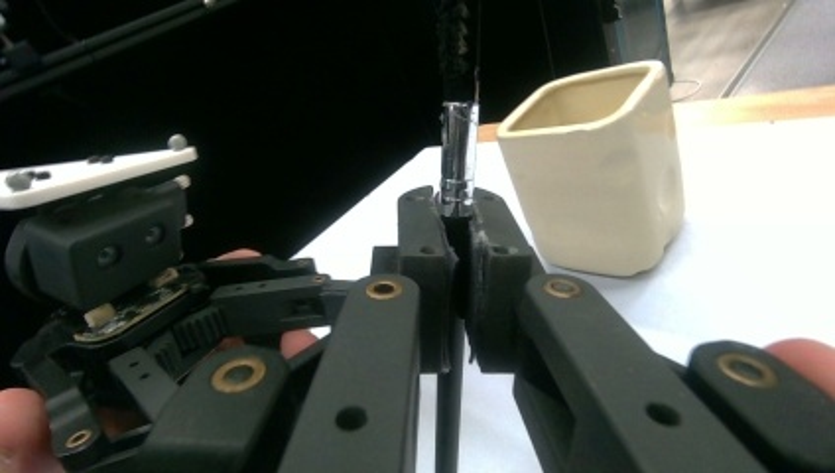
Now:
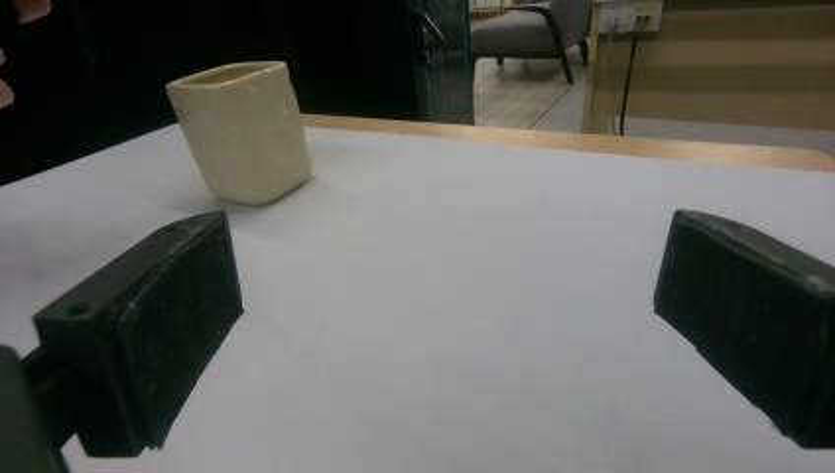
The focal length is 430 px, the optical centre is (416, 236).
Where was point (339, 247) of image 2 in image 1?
out of view
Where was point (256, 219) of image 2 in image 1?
[647, 299]
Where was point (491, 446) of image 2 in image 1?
out of view
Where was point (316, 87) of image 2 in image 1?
[496, 79]
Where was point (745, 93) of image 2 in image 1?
out of view
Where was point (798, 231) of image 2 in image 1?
out of view
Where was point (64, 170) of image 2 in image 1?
[330, 235]
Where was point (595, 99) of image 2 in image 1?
out of view
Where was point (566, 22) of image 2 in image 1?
out of view
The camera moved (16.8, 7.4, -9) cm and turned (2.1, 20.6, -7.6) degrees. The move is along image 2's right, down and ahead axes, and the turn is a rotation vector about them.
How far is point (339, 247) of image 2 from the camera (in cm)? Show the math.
Match in image 1: out of view, so can't triangulate
Depth ≈ 31.4 cm
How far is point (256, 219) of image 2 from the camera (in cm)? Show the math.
Match in image 1: (647, 299)
Lens distortion: small
With the camera's turn undone = (647, 299) rotated by (-2.1, -20.6, 7.6) degrees = (465, 325)
Parallax in x = 465 − 256 = 209 px
Pixels from centre = 465 − 416 = 49 px
Depth = (focal length × move right − pixels from centre × move ahead) / parallax = (430 × 16.8 − 49 × (-9)) / 209 = (7224 − (-441)) / 209 = 7665 / 209 = 36.7 cm
